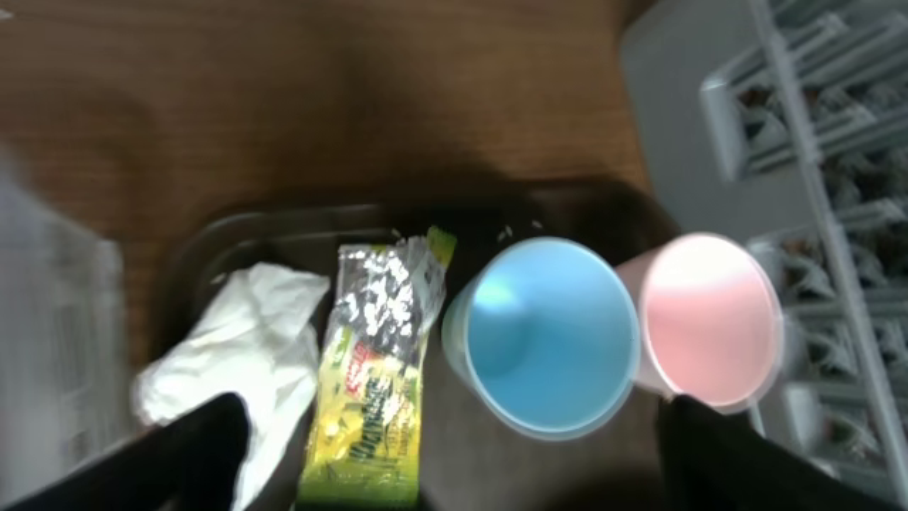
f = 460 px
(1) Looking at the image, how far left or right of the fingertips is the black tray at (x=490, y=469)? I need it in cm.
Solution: Close to 1.8 centimetres to the right.
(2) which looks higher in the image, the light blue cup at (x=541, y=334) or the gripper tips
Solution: The light blue cup at (x=541, y=334) is higher in the image.
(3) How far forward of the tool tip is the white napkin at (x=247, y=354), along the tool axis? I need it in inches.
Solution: 3.7 inches along the approach axis.
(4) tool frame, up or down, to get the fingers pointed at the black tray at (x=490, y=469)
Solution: In the gripper's own frame, pointing straight at the black tray at (x=490, y=469) requires the gripper to move down.
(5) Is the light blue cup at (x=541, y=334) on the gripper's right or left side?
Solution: From what I can see, right.
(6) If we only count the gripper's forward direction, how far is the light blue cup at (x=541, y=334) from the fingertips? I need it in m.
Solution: 0.130 metres along the approach axis.
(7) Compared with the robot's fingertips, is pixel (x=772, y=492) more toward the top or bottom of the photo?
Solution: Pixel (x=772, y=492) is closer to the bottom edge than the robot's fingertips.
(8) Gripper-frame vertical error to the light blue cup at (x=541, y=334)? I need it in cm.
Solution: The gripper should go 7.2 centimetres down.
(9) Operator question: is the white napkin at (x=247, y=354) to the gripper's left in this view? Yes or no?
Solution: yes
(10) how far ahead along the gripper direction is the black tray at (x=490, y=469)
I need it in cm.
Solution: 10.3 centimetres more.
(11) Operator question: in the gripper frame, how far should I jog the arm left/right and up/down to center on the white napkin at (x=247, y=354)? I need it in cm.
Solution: It's 9.3 centimetres to the left and 5.7 centimetres down.
